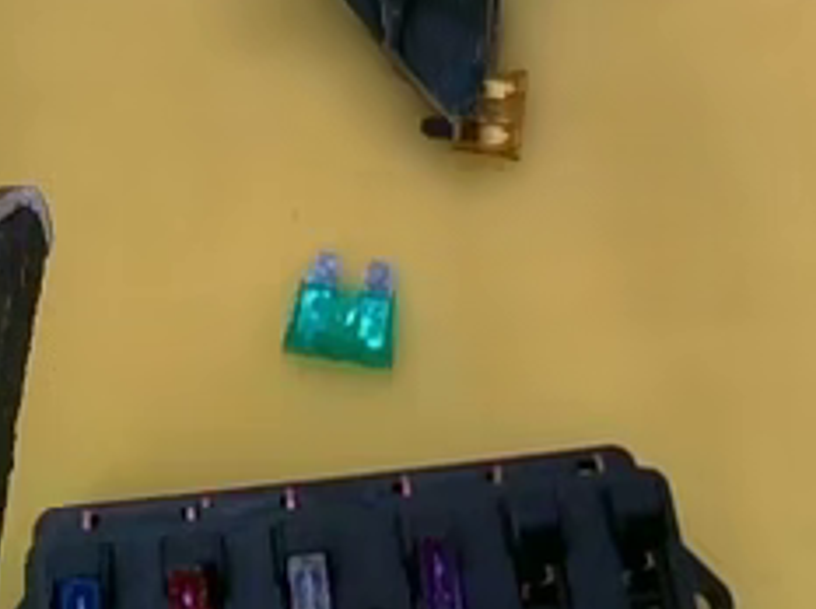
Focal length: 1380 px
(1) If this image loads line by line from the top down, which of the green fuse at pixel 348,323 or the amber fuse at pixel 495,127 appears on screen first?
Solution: The amber fuse
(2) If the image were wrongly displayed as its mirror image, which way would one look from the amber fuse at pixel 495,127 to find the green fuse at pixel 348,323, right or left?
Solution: Right
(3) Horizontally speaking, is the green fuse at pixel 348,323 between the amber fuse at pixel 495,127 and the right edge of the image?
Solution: No
